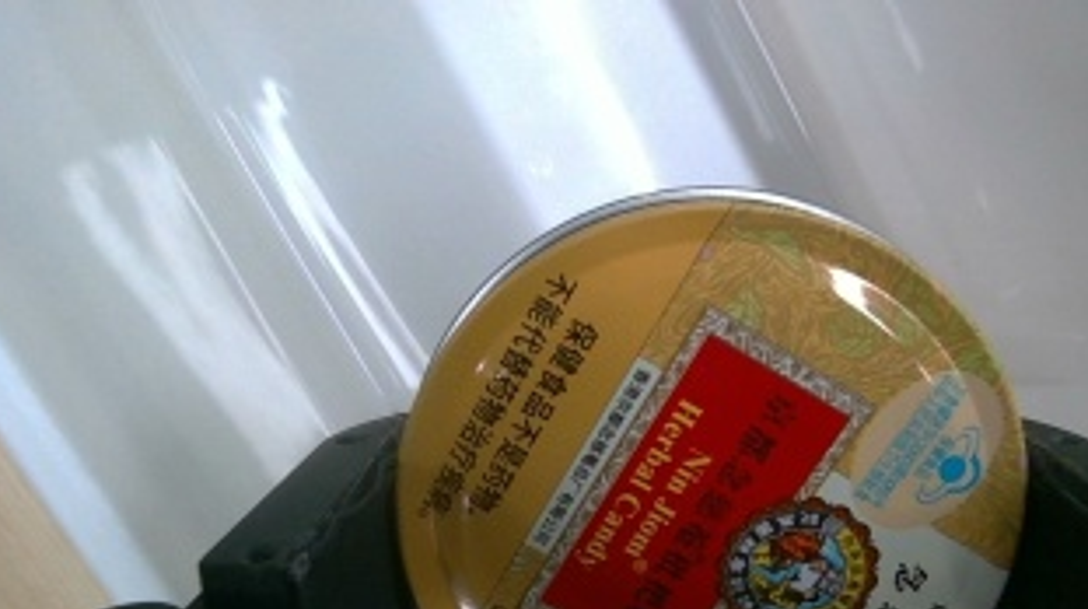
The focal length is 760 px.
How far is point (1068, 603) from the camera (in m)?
0.074
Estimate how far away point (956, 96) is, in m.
0.230
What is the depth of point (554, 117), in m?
0.219
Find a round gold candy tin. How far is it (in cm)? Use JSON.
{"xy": [711, 449], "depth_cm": 7.1}
